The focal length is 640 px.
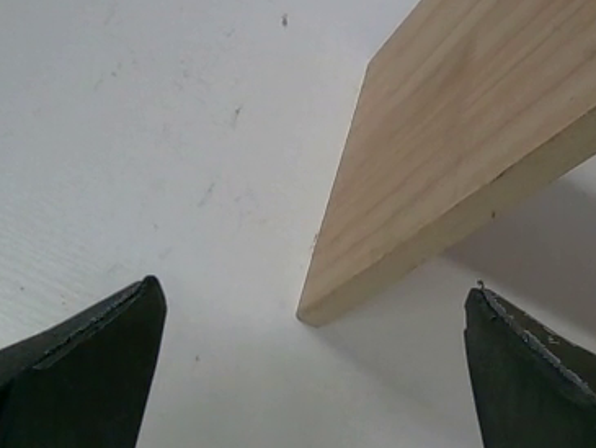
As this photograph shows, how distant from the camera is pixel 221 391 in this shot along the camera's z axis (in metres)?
0.30

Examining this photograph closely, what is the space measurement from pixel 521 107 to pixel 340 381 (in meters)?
0.18

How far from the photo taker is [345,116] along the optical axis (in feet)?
1.33

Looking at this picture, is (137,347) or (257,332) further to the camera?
(257,332)

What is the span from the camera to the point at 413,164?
0.916 ft

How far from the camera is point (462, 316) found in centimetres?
38.2

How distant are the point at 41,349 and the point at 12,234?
0.21 meters

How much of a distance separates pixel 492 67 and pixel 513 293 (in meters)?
0.20

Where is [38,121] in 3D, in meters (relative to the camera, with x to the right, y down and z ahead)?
(-0.126, -0.050, 0.319)

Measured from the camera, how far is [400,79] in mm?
353

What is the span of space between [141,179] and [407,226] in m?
0.15

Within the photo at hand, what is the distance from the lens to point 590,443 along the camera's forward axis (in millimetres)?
76

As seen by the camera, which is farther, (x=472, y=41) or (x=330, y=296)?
(x=330, y=296)

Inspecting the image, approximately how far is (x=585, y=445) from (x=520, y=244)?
371mm

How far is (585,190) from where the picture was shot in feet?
1.59

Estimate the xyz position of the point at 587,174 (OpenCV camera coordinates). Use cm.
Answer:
(23.0, -4.0, 49.4)

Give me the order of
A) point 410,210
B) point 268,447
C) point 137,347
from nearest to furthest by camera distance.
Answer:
1. point 137,347
2. point 410,210
3. point 268,447

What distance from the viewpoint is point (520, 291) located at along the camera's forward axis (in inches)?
16.18

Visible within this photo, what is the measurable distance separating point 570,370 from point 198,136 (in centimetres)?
28.7

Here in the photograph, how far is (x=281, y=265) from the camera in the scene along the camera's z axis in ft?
1.13

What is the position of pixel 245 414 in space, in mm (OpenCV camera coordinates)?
(-24, 90, 303)

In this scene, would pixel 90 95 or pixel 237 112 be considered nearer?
pixel 90 95

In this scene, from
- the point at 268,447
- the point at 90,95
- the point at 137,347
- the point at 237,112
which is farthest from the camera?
the point at 237,112
